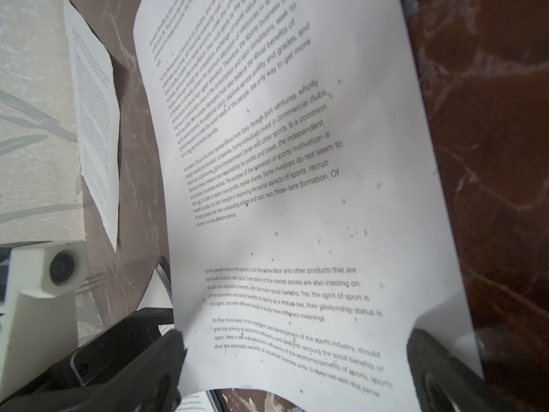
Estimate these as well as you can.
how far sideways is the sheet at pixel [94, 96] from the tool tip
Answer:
10.7 in left
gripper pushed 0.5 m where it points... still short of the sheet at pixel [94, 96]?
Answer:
no
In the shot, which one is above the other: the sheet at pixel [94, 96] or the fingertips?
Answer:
the sheet at pixel [94, 96]
